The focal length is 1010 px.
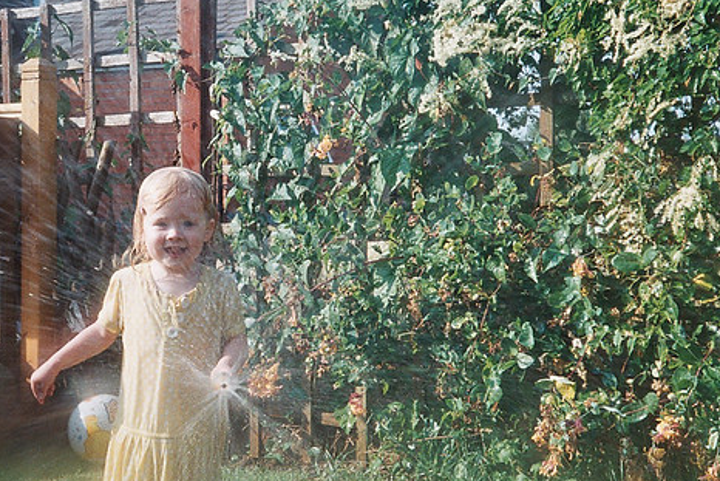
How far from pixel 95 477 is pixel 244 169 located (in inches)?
67.7

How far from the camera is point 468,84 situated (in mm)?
4376

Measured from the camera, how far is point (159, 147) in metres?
7.85

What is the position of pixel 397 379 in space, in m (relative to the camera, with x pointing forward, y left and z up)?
(4.73, -0.18, -0.65)

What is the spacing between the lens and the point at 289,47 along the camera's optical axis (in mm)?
5367

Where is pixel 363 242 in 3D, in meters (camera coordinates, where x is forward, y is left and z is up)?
(4.79, -0.02, -0.01)

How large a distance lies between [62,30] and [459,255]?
19.5 feet

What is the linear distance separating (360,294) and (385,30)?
1263 mm

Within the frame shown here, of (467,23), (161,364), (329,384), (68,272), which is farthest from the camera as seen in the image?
(68,272)

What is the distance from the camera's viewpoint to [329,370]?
4.95 metres

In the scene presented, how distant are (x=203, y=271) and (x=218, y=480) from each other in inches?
27.6

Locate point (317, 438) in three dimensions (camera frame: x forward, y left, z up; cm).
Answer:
(516, 22, -102)

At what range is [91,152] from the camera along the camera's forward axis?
6.99m

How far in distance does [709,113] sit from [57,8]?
550 cm

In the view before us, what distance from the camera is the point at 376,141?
4.76 meters

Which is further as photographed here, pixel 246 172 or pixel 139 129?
pixel 139 129

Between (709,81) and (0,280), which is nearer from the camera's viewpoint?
(709,81)

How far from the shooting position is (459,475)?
433 centimetres

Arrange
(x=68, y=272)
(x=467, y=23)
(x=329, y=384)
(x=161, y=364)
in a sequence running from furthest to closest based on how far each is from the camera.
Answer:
1. (x=68, y=272)
2. (x=329, y=384)
3. (x=467, y=23)
4. (x=161, y=364)

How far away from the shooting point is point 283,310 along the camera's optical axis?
505 centimetres

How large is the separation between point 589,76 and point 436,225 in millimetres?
898

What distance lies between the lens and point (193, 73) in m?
6.00

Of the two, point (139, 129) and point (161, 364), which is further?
point (139, 129)
